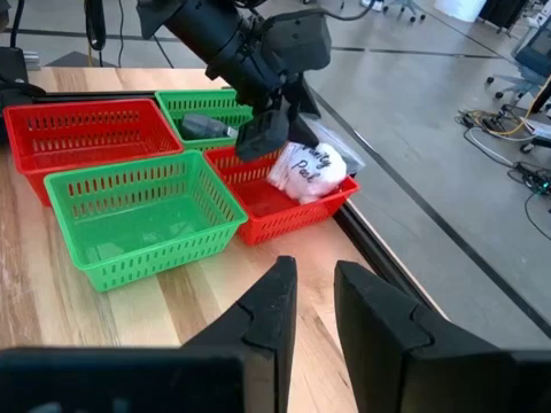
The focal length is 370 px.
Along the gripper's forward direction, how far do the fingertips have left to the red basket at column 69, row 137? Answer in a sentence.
Ignoring sideways offset, the red basket at column 69, row 137 is ahead of the fingertips along the tool axis by 333mm.

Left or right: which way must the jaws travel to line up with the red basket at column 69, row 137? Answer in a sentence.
To line up with the red basket at column 69, row 137, the gripper must shift left.

